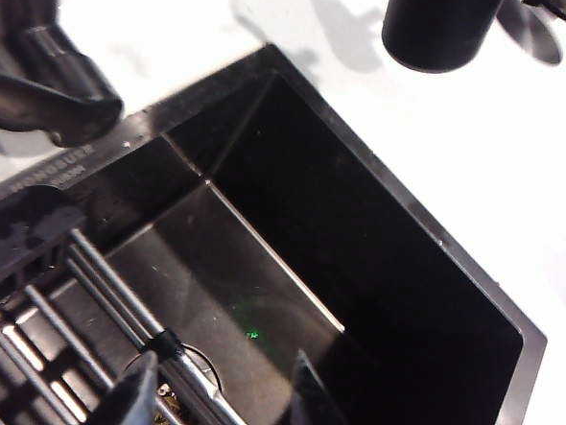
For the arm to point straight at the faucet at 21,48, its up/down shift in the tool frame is 3.6 cm up.
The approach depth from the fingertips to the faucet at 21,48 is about 17.0 cm.
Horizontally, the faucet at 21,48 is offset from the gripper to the left.
